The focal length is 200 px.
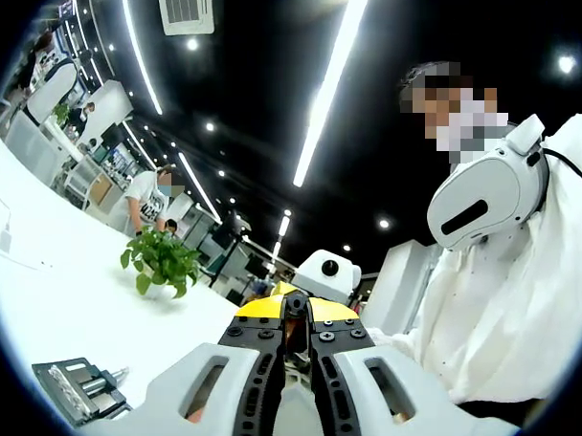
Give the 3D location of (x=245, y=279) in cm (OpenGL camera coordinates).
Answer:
(-107.1, -145.8, -454.4)

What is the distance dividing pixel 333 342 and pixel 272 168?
3605 mm

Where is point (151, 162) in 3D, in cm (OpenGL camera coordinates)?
(-426.5, 167.5, -495.5)

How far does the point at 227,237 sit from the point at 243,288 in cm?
259.2

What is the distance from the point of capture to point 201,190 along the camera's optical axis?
5295mm

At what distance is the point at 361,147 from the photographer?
231.2 cm

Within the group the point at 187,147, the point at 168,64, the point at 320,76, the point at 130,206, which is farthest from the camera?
the point at 187,147

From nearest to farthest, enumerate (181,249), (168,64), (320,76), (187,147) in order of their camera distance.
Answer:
(181,249) → (320,76) → (168,64) → (187,147)

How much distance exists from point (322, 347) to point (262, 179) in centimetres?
397.7

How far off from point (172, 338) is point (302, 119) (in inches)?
103.35

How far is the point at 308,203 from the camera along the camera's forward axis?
3784mm

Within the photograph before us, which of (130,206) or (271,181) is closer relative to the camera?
(130,206)

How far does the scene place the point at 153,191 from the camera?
1354 millimetres

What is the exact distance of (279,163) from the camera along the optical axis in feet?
10.973

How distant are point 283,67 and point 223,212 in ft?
15.172

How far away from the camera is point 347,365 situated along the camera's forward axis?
0.053 m

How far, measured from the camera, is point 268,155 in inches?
128.05

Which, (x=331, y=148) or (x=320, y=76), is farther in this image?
(x=331, y=148)

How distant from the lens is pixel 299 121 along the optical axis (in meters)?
2.482

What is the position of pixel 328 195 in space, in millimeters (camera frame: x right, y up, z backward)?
(634, 377, -3345)

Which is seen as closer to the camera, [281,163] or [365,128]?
[365,128]

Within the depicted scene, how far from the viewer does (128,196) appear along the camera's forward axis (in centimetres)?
112.3

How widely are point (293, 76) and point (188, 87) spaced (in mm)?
2094
